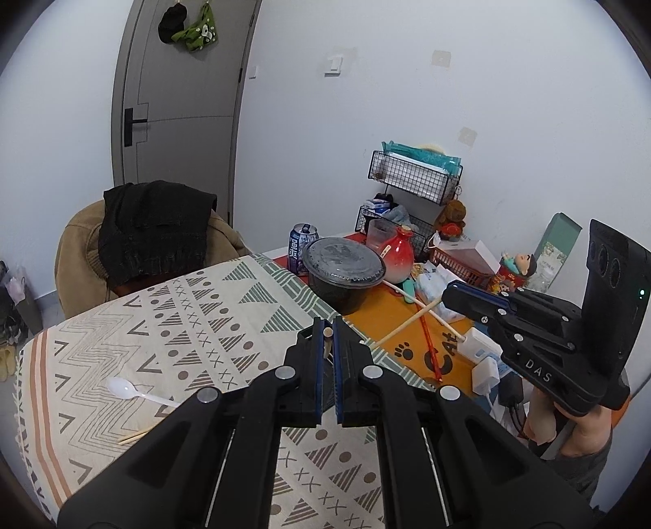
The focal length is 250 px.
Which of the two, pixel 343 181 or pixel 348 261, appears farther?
pixel 343 181

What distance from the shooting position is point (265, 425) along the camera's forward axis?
5.2 centimetres

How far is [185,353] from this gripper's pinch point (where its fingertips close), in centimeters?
33.6

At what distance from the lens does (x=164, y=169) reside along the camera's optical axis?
1296mm

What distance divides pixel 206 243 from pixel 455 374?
24.89 inches

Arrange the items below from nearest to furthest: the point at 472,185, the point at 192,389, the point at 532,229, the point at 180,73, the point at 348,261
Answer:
the point at 192,389, the point at 348,261, the point at 532,229, the point at 472,185, the point at 180,73

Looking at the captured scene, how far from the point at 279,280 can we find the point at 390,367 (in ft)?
0.969

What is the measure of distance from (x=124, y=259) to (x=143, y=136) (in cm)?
119.3

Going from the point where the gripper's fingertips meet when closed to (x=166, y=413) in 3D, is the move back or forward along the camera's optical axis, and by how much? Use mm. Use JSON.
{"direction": "forward", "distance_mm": 117}

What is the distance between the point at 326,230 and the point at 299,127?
0.544m

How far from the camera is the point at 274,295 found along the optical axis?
50.8 cm

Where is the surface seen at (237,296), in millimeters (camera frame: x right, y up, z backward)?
(-179, -72, -483)

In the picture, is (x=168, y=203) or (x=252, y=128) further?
(x=252, y=128)

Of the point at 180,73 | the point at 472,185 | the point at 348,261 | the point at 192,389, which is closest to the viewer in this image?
the point at 192,389

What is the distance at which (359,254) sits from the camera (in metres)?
0.519

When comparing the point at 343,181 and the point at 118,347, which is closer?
the point at 118,347

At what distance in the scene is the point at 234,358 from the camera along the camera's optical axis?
364 millimetres

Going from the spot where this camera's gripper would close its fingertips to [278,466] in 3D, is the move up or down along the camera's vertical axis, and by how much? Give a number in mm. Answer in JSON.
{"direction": "down", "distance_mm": 230}

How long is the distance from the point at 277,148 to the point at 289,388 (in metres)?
1.404

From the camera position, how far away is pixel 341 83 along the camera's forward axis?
0.876 meters

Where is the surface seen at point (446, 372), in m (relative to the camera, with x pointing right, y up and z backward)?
(0.239, -0.221, -0.417)

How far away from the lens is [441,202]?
0.628m

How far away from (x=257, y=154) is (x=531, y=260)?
4.936 ft

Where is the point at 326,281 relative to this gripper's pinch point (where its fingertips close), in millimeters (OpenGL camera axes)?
(2, -1, -305)

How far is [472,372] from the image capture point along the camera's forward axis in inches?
15.89

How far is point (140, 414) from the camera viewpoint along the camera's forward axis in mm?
230

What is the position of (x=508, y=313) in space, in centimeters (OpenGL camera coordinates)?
(13.2, -3.8, -14.2)
